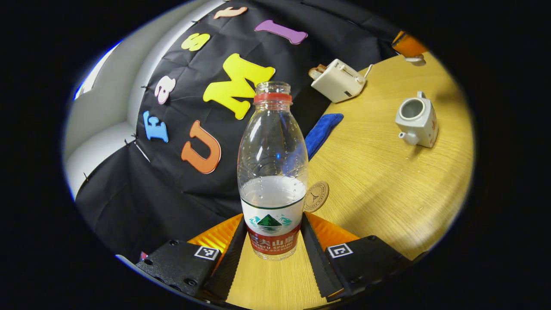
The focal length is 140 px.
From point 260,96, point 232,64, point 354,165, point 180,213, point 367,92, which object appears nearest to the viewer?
point 260,96

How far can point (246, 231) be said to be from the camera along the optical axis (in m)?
0.117

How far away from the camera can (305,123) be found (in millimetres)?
607

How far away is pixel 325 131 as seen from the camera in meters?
0.478

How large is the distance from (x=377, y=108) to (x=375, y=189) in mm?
276

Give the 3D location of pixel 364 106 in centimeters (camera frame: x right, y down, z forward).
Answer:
(29.7, -18.7, 34.6)

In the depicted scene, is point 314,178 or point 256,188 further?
point 314,178

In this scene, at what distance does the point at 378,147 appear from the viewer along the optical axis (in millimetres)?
224

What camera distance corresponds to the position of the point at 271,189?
0.091 m

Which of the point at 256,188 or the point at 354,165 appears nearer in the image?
the point at 256,188

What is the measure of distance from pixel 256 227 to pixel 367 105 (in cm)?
47.6

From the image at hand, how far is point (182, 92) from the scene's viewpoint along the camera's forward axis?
0.611 meters

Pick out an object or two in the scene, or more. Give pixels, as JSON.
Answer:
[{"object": "lidless white teapot", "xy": [416, 120]}]

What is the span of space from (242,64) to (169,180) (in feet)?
3.149

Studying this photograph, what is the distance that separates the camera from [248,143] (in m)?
0.094

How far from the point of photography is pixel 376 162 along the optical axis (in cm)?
20.6

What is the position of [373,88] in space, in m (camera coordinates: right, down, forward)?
(0.364, -0.284, 0.336)

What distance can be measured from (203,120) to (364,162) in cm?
74.8
